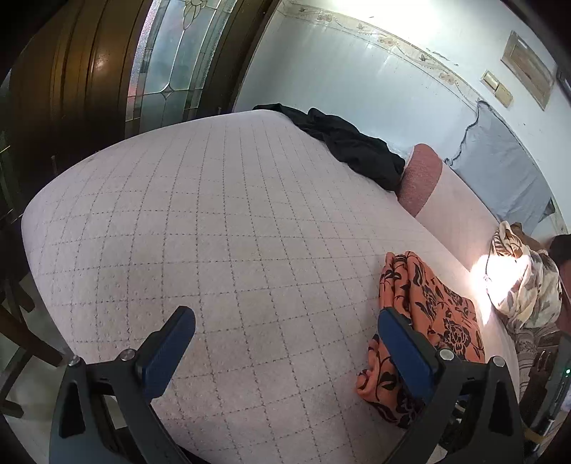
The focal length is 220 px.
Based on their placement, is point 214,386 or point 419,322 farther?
point 419,322

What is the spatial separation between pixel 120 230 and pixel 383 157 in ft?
2.096

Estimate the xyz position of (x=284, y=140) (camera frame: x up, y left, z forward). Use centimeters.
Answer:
(26.5, 0.1, 51.3)

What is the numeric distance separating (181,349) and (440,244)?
2.385 ft

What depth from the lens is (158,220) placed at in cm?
22.4

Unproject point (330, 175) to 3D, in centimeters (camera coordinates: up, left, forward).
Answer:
(16.4, -10.8, 48.9)

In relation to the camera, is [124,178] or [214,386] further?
[124,178]

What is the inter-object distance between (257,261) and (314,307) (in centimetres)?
8.1

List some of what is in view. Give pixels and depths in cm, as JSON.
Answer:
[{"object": "black garment", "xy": [353, 143], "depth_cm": 55.7}, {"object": "pink bolster", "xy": [421, 182], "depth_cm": 59.5}]

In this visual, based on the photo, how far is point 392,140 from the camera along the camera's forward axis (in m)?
0.794

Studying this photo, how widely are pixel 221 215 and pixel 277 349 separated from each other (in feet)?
0.562

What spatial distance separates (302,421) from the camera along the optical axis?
145mm

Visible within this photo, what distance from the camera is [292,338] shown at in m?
0.195

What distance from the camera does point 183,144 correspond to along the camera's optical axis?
0.347 m

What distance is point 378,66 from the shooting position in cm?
63.3

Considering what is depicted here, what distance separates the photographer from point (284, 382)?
0.165 m

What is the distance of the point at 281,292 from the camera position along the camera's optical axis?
0.225 metres

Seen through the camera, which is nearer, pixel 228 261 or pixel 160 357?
pixel 160 357
